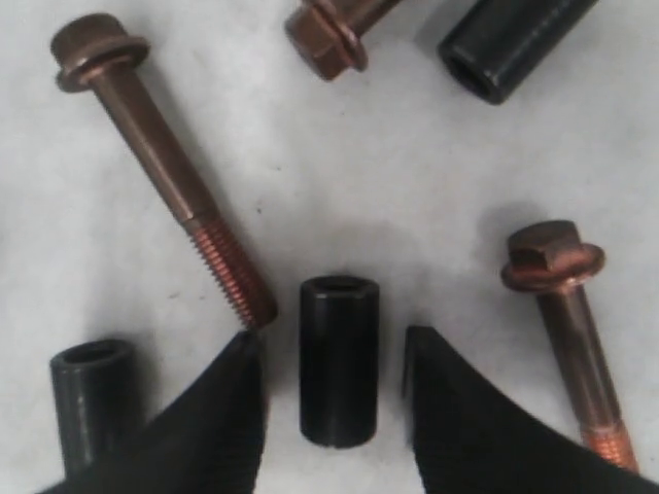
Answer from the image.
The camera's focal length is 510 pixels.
<question>Looking at this photo, what's the depth of the bench cover at <411, 206>? Answer in centimeters. Reply in plain English.</question>
<answer>Depth: 11.5 centimeters.</answer>
<question>Tell me the distance from the viewpoint to the bolts at <154, 134>. Answer in centimeters. Reply in plain English.</question>
<answer>I'd estimate 10.7 centimeters.</answer>
<question>Which sits closer to the camera, the spot at <421, 388> or the spot at <295, 374>, in this frame? Reply in plain English.</question>
<answer>That would be the spot at <421, 388>.</answer>
<question>Which sits further from the lens, the spot at <479, 46> or the spot at <252, 225>? Reply in plain English.</question>
<answer>I think the spot at <252, 225>.</answer>
<question>In terms of distance to the camera, which is greater: the spot at <408, 26> or the spot at <206, 459>? Reply in plain English.</question>
<answer>The spot at <408, 26> lies farther out.</answer>
